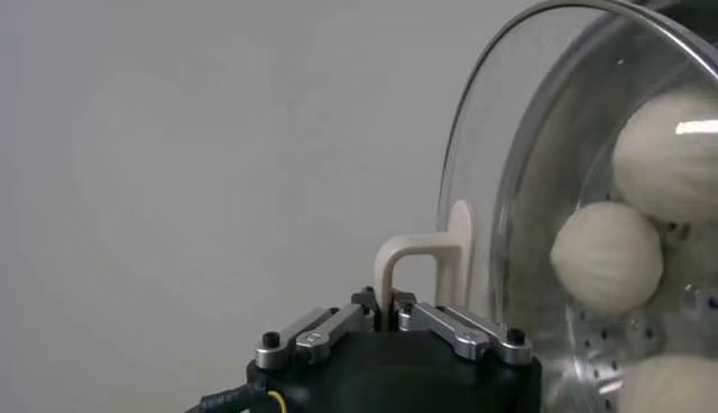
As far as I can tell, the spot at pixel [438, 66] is 52.3cm from the camera.
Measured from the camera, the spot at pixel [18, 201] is 56.2cm away.
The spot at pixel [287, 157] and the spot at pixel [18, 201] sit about 42.4cm from each other.
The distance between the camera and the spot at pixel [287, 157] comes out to 54.7cm.
